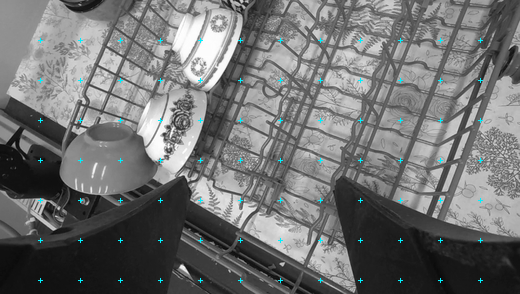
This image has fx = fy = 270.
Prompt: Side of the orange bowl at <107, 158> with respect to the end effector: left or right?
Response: Left

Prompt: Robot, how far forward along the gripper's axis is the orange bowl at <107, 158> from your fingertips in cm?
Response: About 11.4 centimetres

